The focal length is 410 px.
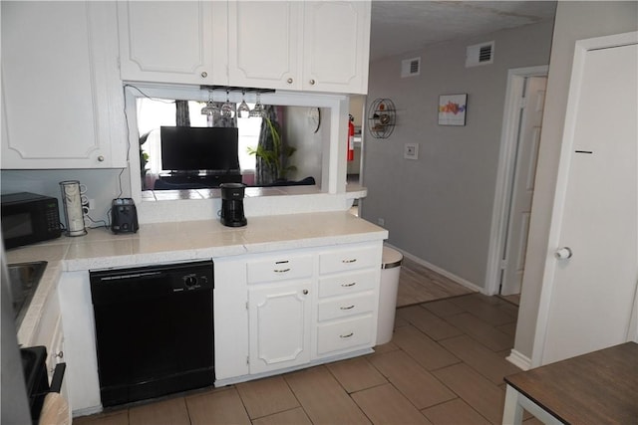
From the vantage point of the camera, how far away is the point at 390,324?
2977 mm

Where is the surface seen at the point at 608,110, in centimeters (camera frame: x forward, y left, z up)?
(212, -151, 53)

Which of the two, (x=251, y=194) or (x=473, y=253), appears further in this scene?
(x=473, y=253)

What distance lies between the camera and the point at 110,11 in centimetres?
205

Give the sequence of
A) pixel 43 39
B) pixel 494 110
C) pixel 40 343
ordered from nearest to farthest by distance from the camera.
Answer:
pixel 40 343 < pixel 43 39 < pixel 494 110

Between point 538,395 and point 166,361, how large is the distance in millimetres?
1820

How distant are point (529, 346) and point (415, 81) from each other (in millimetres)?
3057

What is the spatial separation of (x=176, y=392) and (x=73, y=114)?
160 cm

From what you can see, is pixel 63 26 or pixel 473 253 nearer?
pixel 63 26

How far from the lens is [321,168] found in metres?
3.17

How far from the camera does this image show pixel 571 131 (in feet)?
7.59

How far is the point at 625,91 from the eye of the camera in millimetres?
2047

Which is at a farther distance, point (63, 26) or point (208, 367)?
point (208, 367)

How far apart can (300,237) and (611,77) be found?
185 cm

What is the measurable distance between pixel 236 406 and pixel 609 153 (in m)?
2.43

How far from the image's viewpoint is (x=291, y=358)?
8.27 feet

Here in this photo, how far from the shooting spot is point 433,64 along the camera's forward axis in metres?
4.33

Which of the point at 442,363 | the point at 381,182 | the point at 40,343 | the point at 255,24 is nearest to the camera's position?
the point at 40,343

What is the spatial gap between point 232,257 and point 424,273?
281cm

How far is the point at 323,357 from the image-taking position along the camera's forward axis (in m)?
2.65

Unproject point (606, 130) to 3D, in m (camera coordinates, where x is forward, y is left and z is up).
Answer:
(2.14, -1.51, 0.43)

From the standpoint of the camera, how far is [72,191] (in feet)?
7.43

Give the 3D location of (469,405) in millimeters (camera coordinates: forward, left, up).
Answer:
(2350, -866, -1116)
